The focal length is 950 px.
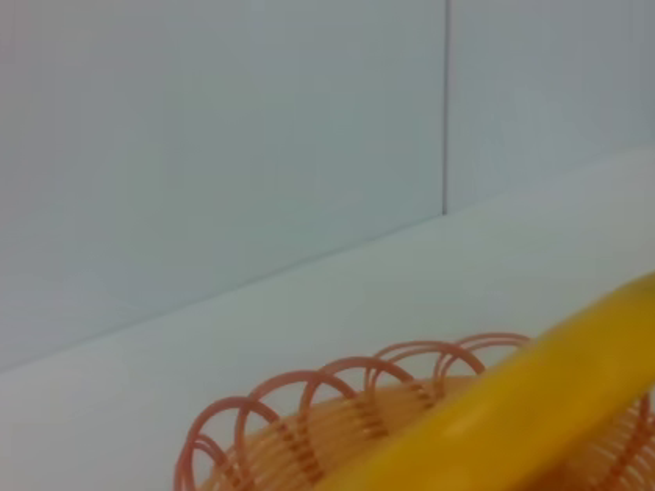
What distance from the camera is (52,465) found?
0.38 meters

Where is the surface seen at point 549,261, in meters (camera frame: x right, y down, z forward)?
(0.135, 0.010, 0.600)

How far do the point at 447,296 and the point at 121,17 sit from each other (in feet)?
0.77

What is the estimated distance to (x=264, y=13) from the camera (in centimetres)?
53.1

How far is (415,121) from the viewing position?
0.65 meters

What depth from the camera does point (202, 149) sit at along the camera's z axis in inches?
20.36

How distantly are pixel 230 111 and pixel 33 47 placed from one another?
125mm

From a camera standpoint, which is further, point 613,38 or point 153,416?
point 613,38

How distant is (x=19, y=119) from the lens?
1.427 feet

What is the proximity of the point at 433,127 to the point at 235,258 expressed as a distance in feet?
0.62

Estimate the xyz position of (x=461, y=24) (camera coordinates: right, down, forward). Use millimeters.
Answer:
(90, -150, 661)

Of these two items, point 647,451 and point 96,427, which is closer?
point 647,451

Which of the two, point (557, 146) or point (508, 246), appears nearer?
point (508, 246)

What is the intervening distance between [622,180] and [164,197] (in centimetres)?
42.8

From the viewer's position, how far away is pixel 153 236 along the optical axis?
0.51 metres

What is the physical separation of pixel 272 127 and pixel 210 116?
1.89 inches

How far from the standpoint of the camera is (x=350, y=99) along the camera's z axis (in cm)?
59.5

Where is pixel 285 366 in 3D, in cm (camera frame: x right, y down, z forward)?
(-2.0, 5.9, 46.1)

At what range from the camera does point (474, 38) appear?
2.212 feet

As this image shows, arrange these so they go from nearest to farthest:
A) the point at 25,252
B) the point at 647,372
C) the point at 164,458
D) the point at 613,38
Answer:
the point at 647,372 < the point at 164,458 < the point at 25,252 < the point at 613,38

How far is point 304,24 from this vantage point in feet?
1.82

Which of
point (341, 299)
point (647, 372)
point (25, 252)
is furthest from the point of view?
point (341, 299)

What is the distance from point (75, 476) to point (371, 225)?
0.31 meters
